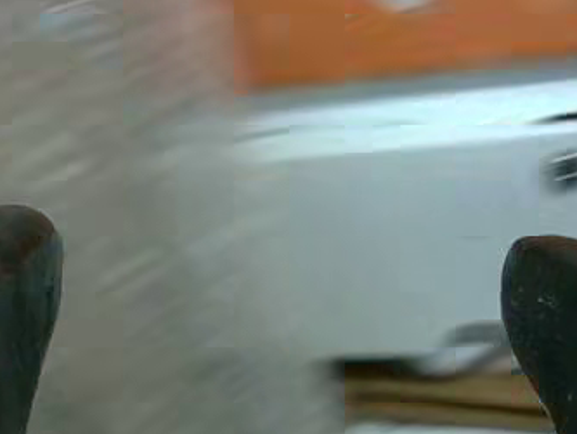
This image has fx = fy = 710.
**As seen in the photo, which lies farther from the camera: the spot at pixel 21,322 or the spot at pixel 512,136?
1) the spot at pixel 512,136 2) the spot at pixel 21,322**
1) the spot at pixel 512,136

**Am I right that the spot at pixel 565,276 is closer to the camera than the spot at pixel 394,120, or not?
1) Yes 2) No**
1) Yes

**the depth at the spot at pixel 550,68?
1) 14in 2) 8in**
1) 14in

**Determine the distance from the spot at pixel 557,261 to the spot at pixel 394,120.
1) 11in 2) 6in 3) 41in 4) 21in**
1) 11in

**The spot at pixel 574,111 is how far from the camera?
1) 6in 2) 14in 3) 3in 4) 30in**
2) 14in

**In this picture, how far from the camera is the spot at pixel 557,261?
1) 4in 2) 6in**
1) 4in

**In three-dimensional space, how far apart are the spot at pixel 550,68 and the spot at pixel 574,111? Round it.**
1in

